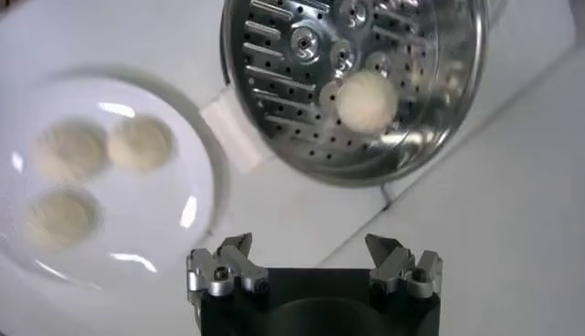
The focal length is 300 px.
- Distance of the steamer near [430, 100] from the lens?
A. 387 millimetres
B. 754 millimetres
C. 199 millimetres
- A.
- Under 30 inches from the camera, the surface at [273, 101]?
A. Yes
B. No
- A.
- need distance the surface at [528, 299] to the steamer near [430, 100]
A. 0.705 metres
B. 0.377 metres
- A.
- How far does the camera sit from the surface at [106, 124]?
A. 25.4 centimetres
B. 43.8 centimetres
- B.
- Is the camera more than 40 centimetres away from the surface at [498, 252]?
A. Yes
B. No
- A.
